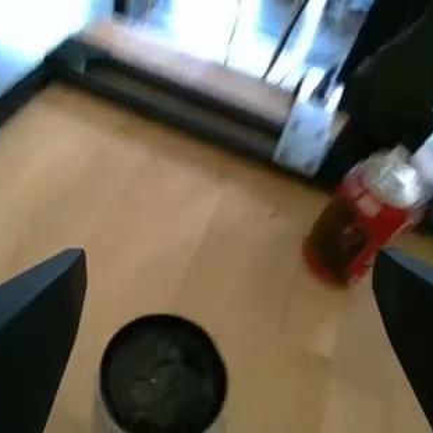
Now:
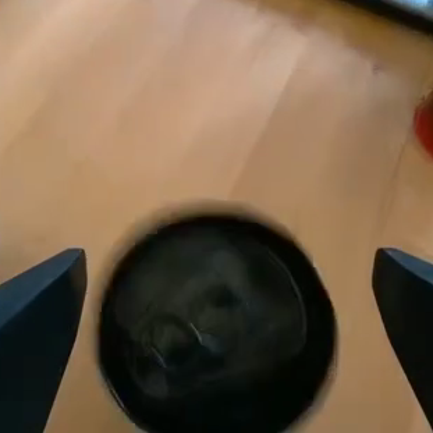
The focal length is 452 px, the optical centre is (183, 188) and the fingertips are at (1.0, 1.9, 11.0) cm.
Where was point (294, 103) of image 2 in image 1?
[216, 236]
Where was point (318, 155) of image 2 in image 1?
[234, 276]
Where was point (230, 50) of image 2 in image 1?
[168, 196]
